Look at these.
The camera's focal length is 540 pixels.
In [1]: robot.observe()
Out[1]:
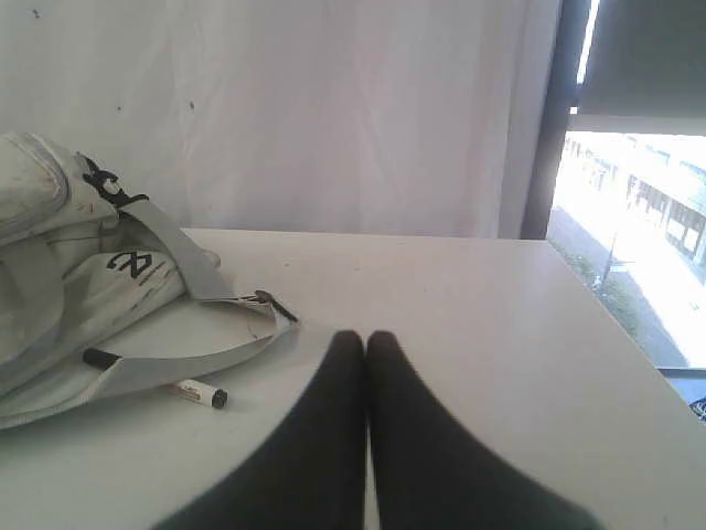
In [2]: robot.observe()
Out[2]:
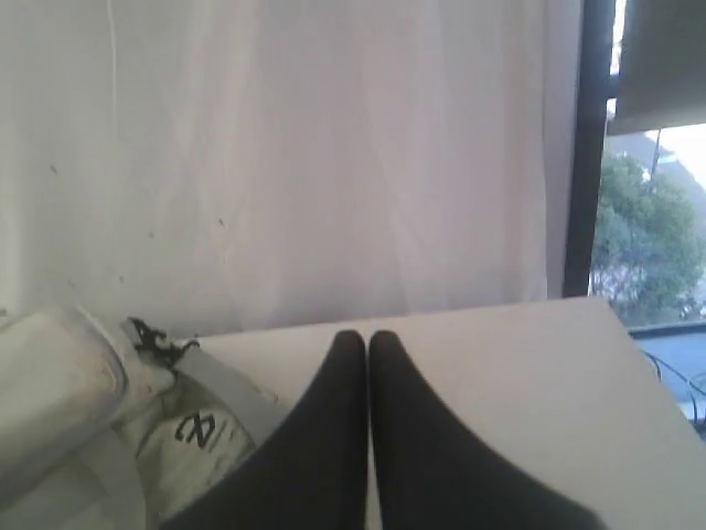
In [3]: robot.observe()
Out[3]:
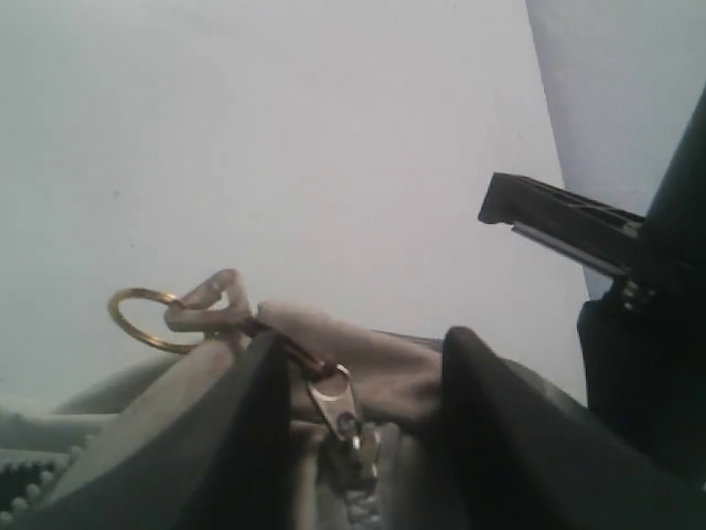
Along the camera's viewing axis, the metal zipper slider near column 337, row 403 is 11.4 cm out.
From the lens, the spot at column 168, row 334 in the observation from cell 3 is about 25.2 cm away.
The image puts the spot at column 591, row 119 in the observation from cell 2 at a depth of 79.7 cm.
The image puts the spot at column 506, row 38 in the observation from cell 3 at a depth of 74.6 cm.
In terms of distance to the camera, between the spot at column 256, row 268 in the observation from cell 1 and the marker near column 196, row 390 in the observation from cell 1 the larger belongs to the spot at column 256, row 268 in the observation from cell 1.
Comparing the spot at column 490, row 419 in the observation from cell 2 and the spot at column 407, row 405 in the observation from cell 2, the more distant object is the spot at column 490, row 419 in the observation from cell 2.
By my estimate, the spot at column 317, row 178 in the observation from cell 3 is 37.0 cm from the camera.
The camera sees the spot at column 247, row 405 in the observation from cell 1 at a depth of 43.7 cm.
